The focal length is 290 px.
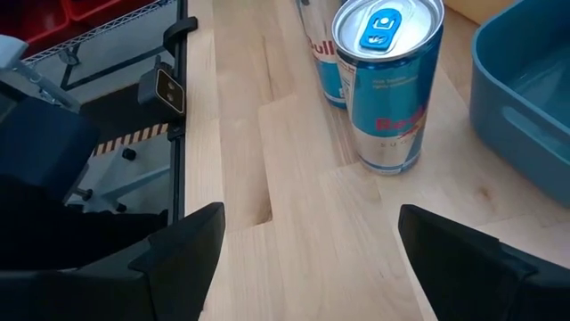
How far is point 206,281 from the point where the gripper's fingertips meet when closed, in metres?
0.044

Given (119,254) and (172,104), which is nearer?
(119,254)

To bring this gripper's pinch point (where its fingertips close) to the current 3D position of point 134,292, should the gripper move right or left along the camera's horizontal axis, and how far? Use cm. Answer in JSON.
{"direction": "left", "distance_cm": 3.9}

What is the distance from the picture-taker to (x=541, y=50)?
8.93 inches

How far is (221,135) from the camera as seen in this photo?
1.042ft

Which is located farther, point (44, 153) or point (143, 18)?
point (143, 18)

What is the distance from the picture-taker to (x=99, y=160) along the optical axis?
149.6 centimetres

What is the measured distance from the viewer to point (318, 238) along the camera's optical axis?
0.237 m

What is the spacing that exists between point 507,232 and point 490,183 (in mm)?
37

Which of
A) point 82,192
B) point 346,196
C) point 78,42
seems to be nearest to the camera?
point 346,196

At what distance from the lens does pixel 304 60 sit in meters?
0.328

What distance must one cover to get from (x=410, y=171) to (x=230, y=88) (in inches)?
8.75

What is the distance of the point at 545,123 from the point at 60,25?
1.876 meters

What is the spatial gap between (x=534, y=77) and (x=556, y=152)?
0.112m

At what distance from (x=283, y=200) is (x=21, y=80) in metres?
1.167

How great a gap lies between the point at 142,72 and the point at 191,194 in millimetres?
1715

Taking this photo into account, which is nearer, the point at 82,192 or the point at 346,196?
the point at 346,196

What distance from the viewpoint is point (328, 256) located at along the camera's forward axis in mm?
228

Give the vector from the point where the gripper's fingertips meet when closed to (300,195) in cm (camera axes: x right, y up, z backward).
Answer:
(0.3, -1.1, -14.9)

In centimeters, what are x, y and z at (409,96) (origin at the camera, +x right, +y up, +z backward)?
(6.7, 3.6, -15.5)

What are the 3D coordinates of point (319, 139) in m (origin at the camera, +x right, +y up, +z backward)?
(0.033, 0.022, -0.277)

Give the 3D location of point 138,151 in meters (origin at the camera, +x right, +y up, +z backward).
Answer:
(-0.733, 0.059, -1.442)

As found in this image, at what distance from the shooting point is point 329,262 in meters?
0.226

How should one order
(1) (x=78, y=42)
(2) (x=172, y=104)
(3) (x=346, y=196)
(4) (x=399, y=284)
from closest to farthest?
(4) (x=399, y=284) < (3) (x=346, y=196) < (2) (x=172, y=104) < (1) (x=78, y=42)

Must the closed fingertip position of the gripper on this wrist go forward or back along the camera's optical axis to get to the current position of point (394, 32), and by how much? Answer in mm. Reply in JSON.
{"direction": "forward", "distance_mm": 28}

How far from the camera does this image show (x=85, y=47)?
208.5 cm

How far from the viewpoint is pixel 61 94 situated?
97.8cm
